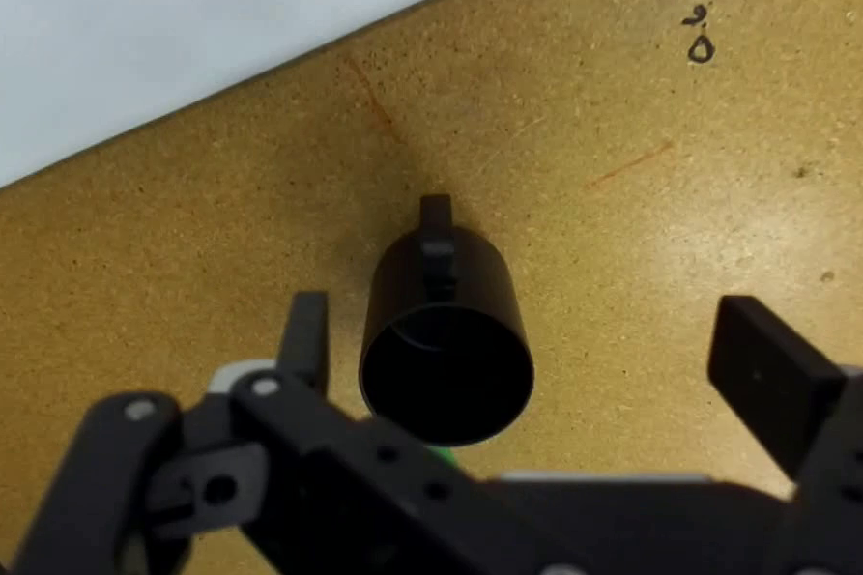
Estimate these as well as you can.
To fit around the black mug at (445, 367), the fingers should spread 7 centimetres.
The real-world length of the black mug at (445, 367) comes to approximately 12 centimetres.
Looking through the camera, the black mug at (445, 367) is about 38 centimetres away.
